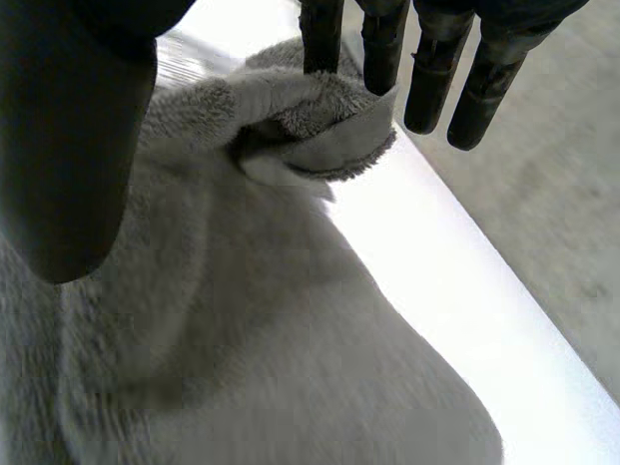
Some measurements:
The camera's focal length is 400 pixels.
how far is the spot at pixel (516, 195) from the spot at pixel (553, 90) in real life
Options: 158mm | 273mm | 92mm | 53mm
158mm

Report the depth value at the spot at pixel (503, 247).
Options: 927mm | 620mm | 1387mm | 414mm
620mm

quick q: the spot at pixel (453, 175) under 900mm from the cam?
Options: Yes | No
Yes

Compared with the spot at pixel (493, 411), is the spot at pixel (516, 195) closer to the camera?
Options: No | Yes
No

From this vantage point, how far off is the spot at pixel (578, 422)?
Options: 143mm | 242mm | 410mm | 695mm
410mm

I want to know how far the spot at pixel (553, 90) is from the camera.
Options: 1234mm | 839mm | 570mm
570mm

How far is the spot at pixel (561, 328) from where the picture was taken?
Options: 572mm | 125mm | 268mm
572mm

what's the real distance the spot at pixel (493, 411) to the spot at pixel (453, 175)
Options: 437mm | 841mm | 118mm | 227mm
437mm

